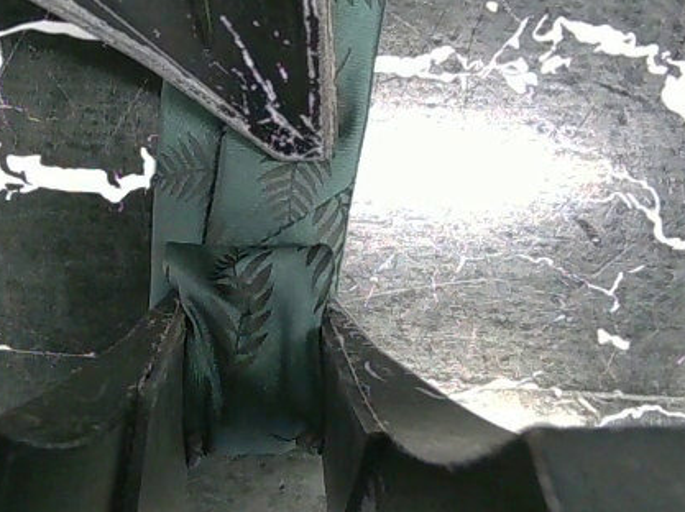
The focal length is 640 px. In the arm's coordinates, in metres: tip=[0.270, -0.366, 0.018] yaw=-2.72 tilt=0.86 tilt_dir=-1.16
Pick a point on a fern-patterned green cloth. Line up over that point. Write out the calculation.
Fern-patterned green cloth: at (250, 227)
Spot straight below the gripper: (260, 312)
Offset right in the picture ≈ -0.002 m
Offset up in the picture ≈ 0.020 m
Picture right, in the arm's axes = (cos(yaw), sin(yaw)) = (cos(-2.72), sin(-2.72)) = (-0.912, -0.409)
Picture up, in the arm's axes = (-sin(yaw), cos(yaw)) = (0.409, -0.912)
Move = offset right × picture right + offset up × picture up = -0.002 × (-0.912, -0.409) + 0.020 × (0.409, -0.912) = (0.010, -0.017) m
Target = tip + move = (0.270, -0.366) + (0.010, -0.017) = (0.280, -0.383) m
Length of the move = √(0.010² + (-0.017)²) = 0.01972 m
Lined up to begin with (within 0.02 m)? 0.01972 < 0.02, so yes
